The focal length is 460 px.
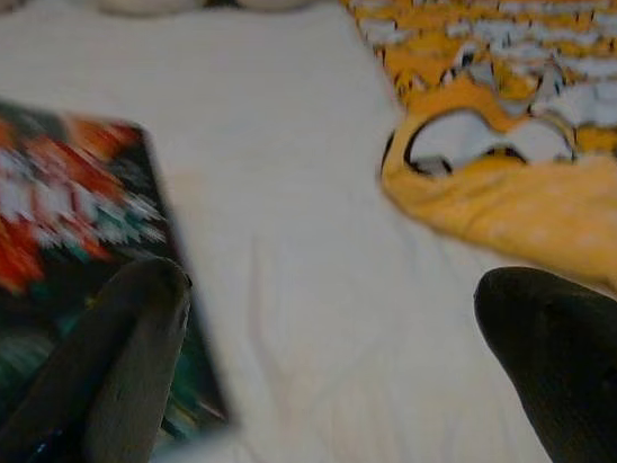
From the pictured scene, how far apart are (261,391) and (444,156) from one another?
0.260 meters

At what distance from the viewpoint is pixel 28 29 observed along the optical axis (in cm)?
88.2

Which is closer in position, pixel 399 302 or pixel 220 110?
pixel 399 302

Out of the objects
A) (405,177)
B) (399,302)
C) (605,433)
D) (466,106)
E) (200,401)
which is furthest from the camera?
(466,106)

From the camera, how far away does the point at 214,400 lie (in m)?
0.221

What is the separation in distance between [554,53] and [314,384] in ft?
2.081

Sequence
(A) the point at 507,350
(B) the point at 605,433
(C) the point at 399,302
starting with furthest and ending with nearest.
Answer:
(C) the point at 399,302 > (A) the point at 507,350 > (B) the point at 605,433

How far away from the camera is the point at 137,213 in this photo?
0.254m

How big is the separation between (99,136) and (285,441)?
196 mm

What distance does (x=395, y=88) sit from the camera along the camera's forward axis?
22.83 inches

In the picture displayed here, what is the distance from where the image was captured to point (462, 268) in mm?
301

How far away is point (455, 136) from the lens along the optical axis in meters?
0.414

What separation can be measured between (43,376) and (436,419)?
0.196 meters

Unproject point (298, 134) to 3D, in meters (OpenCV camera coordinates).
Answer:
(-0.010, -0.099, 0.481)

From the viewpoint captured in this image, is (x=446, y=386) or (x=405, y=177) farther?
(x=405, y=177)

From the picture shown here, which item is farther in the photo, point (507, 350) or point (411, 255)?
point (411, 255)

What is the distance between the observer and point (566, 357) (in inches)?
2.88

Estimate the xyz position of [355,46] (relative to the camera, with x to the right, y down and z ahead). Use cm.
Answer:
(7.5, -29.6, 75.0)

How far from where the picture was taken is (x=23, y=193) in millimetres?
227

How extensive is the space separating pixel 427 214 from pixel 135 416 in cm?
30.2

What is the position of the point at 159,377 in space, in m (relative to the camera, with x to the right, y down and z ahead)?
(-0.027, 0.027, 0.082)

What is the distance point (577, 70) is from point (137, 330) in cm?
66.7

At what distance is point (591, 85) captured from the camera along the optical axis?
540 millimetres
